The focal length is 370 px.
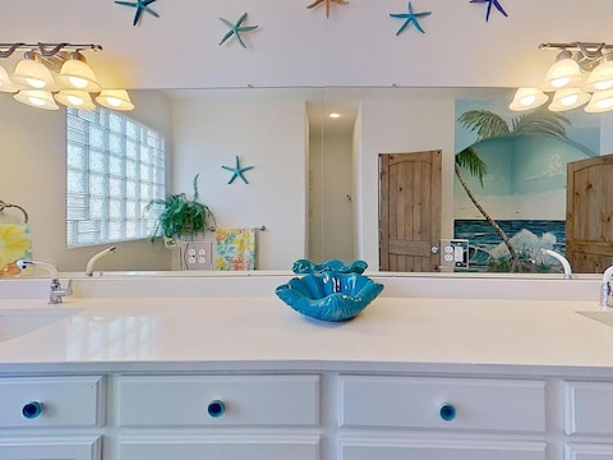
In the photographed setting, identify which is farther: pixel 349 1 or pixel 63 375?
pixel 349 1

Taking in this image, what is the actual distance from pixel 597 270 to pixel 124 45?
2.30 m

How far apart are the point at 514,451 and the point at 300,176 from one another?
1.33 meters

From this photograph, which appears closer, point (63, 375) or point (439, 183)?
point (63, 375)

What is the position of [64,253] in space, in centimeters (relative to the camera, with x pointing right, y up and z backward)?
(-108, -11, -174)

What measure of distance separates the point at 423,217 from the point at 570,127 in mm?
748

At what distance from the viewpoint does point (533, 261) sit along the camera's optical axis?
1618mm

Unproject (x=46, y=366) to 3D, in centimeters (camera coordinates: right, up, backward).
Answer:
(-64, -34, -97)

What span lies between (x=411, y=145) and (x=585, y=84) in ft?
2.42

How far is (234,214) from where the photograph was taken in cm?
179

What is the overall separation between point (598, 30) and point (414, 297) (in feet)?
4.51

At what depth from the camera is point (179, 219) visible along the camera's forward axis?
175cm

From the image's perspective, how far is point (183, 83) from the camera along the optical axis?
66.6 inches

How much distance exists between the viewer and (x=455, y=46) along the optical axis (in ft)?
5.18

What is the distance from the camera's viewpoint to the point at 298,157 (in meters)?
1.80

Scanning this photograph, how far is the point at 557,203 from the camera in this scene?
1.60 meters

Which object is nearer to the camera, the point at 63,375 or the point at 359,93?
the point at 63,375

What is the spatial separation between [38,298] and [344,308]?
53.3 inches

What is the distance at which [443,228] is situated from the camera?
67.1 inches

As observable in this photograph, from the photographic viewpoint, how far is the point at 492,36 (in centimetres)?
156

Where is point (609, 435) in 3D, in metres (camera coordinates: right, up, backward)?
(0.73, -0.50, -0.86)
